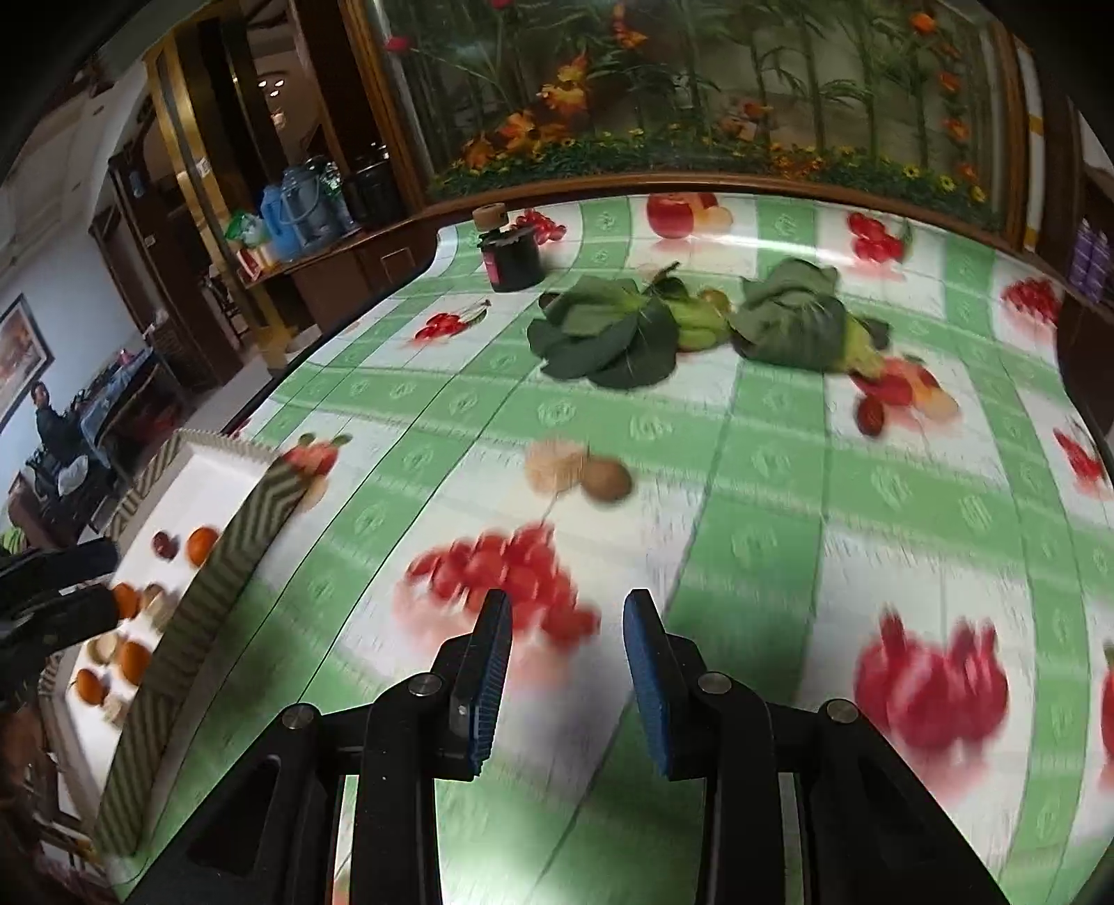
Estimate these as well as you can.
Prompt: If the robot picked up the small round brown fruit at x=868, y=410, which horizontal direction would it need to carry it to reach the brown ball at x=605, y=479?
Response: left

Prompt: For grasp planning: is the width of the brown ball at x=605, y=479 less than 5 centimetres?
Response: yes

